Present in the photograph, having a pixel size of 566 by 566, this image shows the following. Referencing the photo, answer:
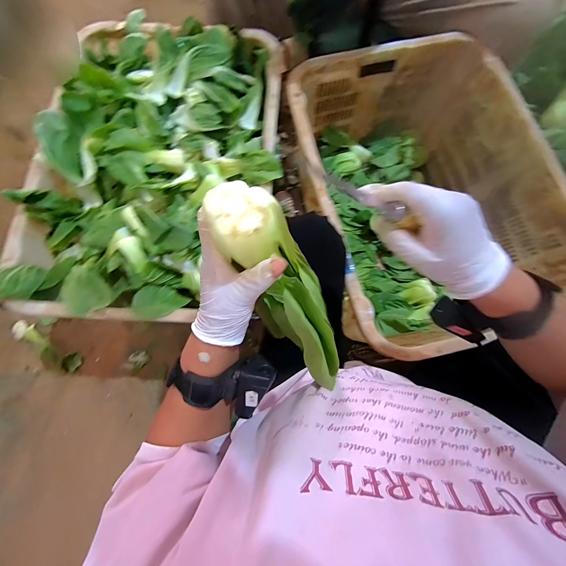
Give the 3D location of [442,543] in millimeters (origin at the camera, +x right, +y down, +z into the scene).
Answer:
(94, 153, 165)

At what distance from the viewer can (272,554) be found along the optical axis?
0.149 m

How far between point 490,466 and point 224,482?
0.207 meters

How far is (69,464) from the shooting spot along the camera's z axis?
0.795m

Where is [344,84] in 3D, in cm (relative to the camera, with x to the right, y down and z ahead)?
(15.2, -49.3, 66.2)

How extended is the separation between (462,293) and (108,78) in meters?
0.715

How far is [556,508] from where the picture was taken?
18.9 cm

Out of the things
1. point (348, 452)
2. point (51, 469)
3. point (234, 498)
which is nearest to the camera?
point (234, 498)

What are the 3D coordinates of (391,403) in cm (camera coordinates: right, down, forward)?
(10.3, 11.3, 26.1)

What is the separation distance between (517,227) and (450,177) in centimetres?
23.3

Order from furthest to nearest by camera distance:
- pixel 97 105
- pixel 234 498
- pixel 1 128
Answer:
pixel 1 128 → pixel 97 105 → pixel 234 498

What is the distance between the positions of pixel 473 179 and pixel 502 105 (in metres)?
0.177

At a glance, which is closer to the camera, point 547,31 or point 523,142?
point 523,142

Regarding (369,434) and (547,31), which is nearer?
(369,434)

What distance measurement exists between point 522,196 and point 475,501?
68.2 centimetres

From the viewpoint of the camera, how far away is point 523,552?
167 mm

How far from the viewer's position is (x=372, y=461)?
212 mm

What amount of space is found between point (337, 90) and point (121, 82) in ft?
1.617

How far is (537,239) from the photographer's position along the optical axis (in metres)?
0.618

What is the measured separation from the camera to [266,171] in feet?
1.682

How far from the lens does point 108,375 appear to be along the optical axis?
2.602ft

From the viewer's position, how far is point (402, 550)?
159 mm

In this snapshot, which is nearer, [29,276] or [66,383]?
[29,276]
